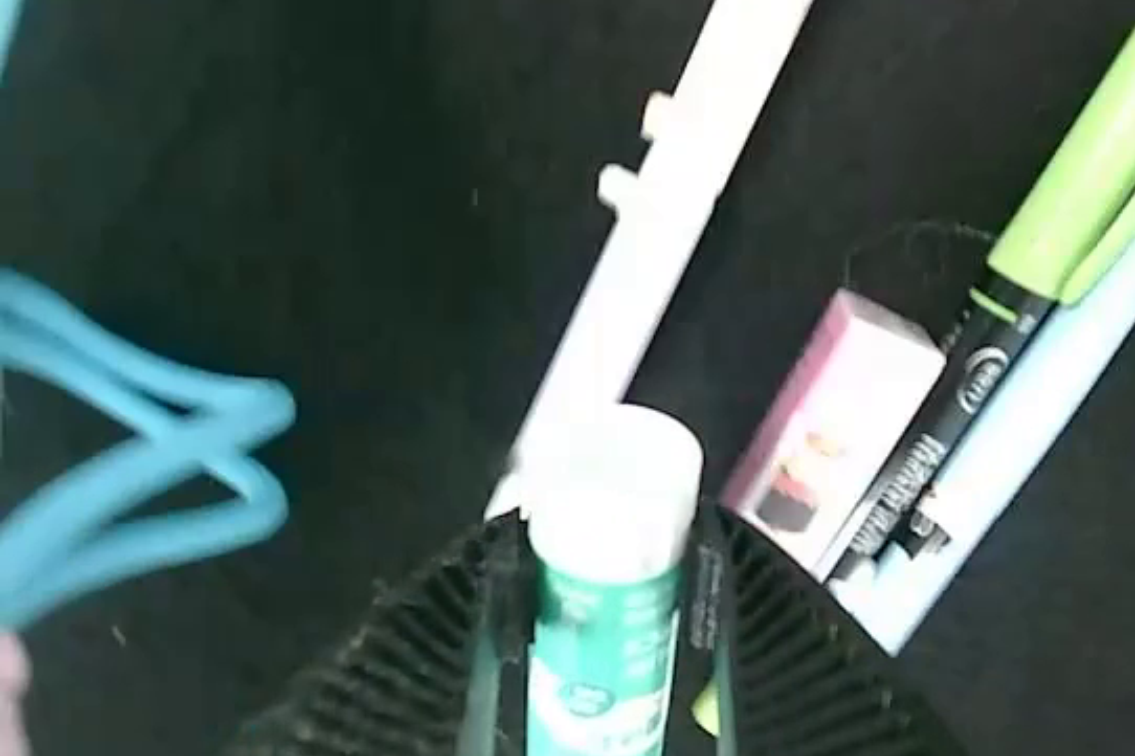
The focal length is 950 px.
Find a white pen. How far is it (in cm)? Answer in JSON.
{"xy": [683, 195], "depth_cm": 14.2}
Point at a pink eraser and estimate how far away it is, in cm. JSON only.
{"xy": [828, 424], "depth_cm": 15.1}
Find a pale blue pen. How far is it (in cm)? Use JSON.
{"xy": [1092, 361], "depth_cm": 15.2}
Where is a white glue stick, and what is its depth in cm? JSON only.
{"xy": [604, 694], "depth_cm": 12.9}
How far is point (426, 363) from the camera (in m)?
0.17
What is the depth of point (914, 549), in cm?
16.7
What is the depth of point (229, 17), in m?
0.14
